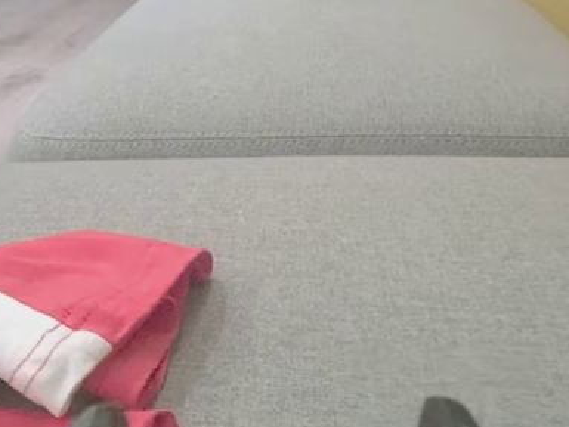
So how far away from us is pixel column 481, row 65 in this picture (inches)? Number only. -> 26.9
If you measured straight from pixel column 481, row 65 to pixel column 560, row 356 with a ruler, what would you get (inches)? Number only. -> 18.8
how far apart pixel column 283, row 291 and pixel column 417, row 229
Measure in inches. Number only. -> 3.2
which of pixel column 283, row 291 and pixel column 79, row 339 does the camera see from farther away -> pixel column 283, row 291
how much farther is pixel column 566, row 50 compared to pixel column 560, row 356
Measure in inches. Number only. -> 20.5
